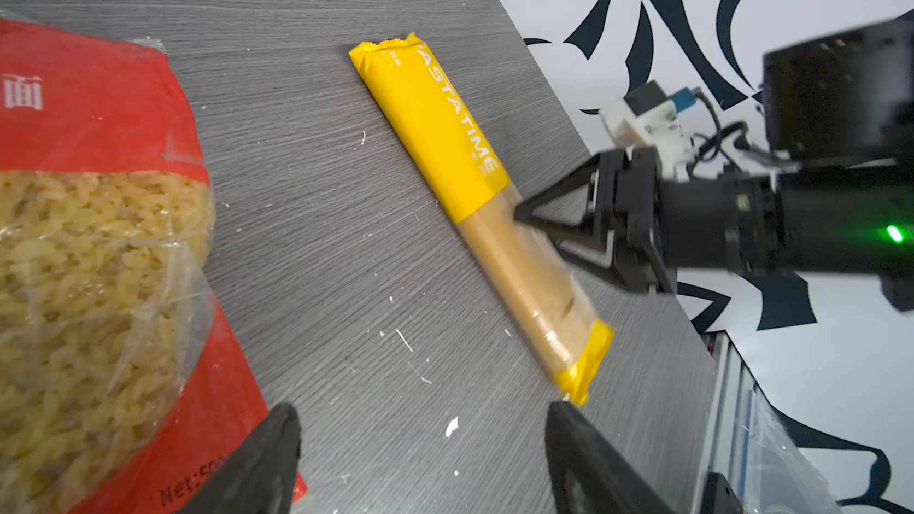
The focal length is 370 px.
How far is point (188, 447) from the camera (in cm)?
13.1
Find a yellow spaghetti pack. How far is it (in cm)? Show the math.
Location: (401, 71)
Opposite edges: (380, 43), (595, 374)
Size in the image = sqrt((595 - 380)^2 + (374 - 43)^2) = 395 px
Actual size: about 29.3 cm
Depth = focal length * actual size / size in the image = 370 * 29.3 / 395 = 27.4 cm
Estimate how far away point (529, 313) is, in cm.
27.1
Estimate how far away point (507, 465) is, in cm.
23.8
